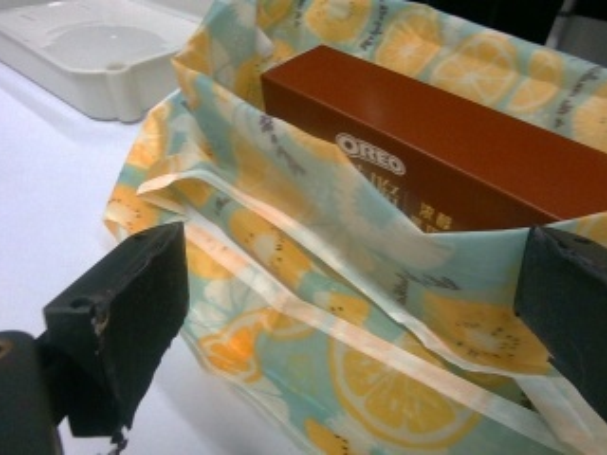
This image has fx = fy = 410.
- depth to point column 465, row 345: 132 mm
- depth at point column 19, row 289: 180 mm
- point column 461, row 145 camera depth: 171 mm
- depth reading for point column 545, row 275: 81 mm
